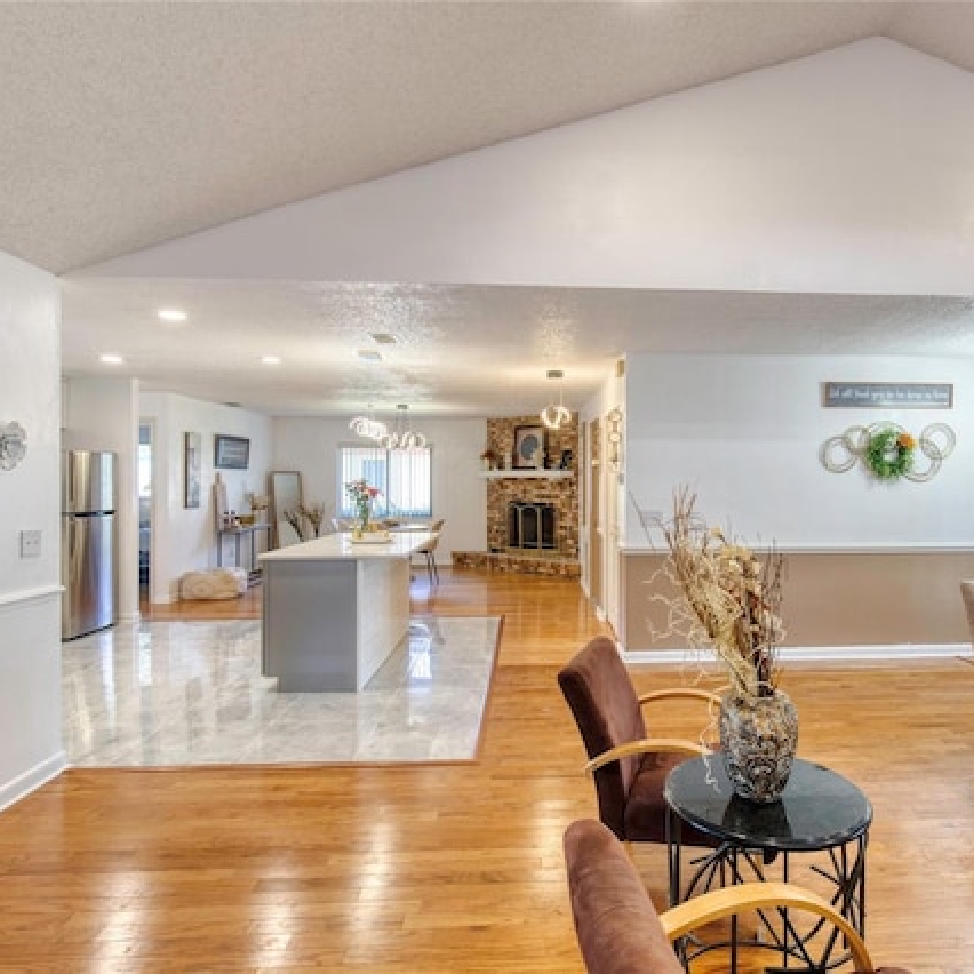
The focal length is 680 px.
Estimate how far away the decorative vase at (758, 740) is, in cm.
185.1
